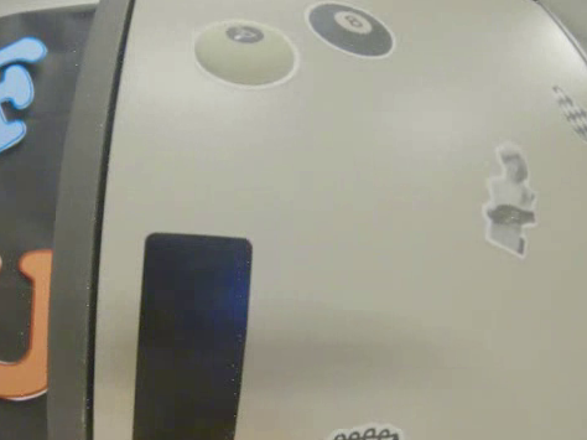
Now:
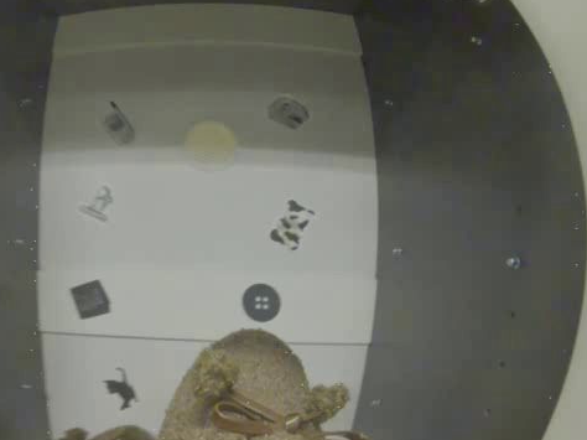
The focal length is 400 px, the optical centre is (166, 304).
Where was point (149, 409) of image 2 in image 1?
hidden
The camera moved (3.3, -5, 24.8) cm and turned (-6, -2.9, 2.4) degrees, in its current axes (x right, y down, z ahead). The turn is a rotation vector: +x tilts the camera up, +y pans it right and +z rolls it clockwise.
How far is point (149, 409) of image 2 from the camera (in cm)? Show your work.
Same point in image 1: hidden, so can't triangulate
Depth ~ 39.7 cm
